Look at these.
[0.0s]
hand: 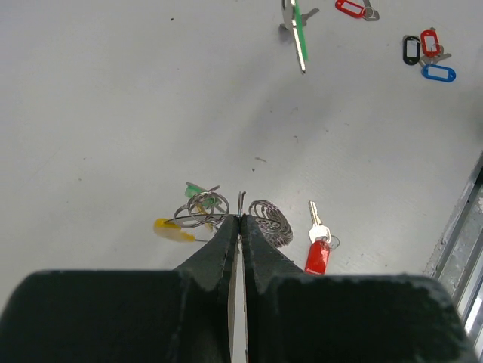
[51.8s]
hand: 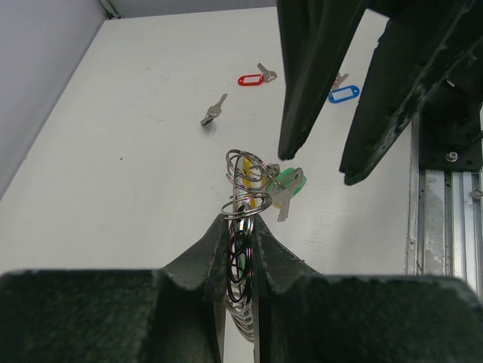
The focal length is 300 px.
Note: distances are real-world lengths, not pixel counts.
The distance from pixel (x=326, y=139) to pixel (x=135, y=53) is 477 millimetres.
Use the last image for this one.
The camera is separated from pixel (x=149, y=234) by 453 millimetres.
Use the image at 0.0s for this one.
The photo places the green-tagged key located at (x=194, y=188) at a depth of 355 millimetres.
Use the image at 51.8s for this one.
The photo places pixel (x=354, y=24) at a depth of 80 millimetres.
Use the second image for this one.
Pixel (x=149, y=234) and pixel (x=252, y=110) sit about 261 millimetres from each other.
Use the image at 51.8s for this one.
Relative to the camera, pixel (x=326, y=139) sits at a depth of 444 millimetres.
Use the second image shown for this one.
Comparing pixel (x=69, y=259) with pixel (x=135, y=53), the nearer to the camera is pixel (x=69, y=259).
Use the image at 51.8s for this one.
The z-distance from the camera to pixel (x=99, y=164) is 540 millimetres.
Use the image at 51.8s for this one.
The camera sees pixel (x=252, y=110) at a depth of 502 millimetres.
